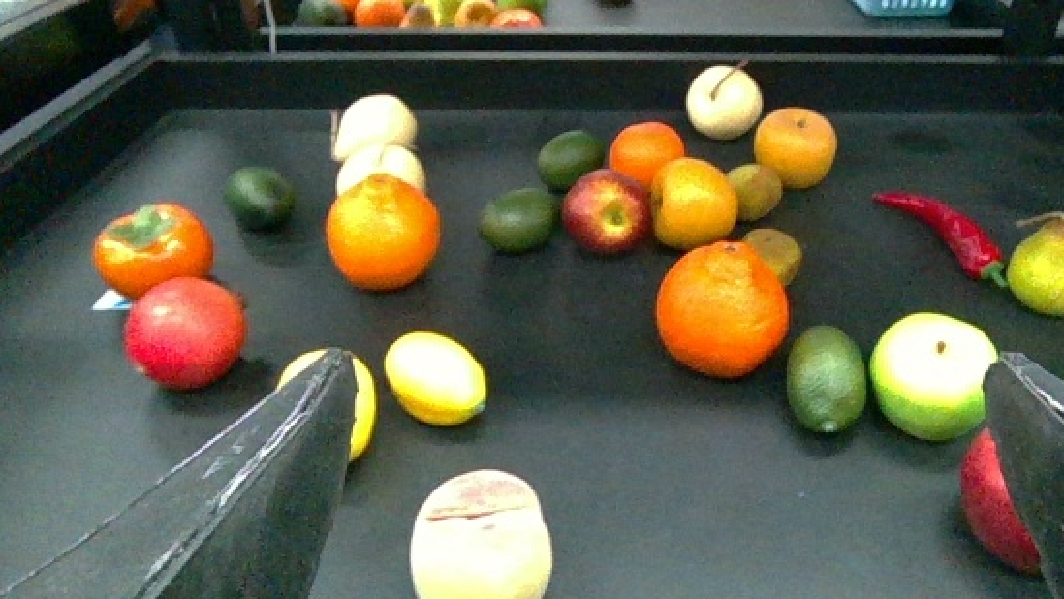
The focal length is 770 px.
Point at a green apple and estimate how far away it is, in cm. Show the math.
Location: (933, 375)
Edge pixels: (915, 437), (944, 314)
Size in the image = sqrt((944 - 915)^2 + (437 - 314)^2) = 126 px
Physical size: about 9.1 cm
Depth = focal length * physical size / size in the image = 770 * 9.1 / 126 = 55.6 cm
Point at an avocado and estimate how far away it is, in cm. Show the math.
Location: (828, 378)
Edge pixels: (785, 379), (867, 379)
Size in the image = 867 - 785 = 82 px
Physical size: about 5.6 cm
Depth = focal length * physical size / size in the image = 770 * 5.6 / 82 = 52.6 cm
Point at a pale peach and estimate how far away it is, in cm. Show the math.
Location: (481, 535)
Edge pixels: (411, 537), (551, 537)
Size in the image = 551 - 411 = 140 px
Physical size: about 7.6 cm
Depth = focal length * physical size / size in the image = 770 * 7.6 / 140 = 41.8 cm
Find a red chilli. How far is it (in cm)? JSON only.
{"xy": [940, 229], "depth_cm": 76.1}
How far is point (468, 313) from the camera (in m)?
0.669
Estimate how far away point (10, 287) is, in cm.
69.6
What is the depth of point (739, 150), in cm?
94.5
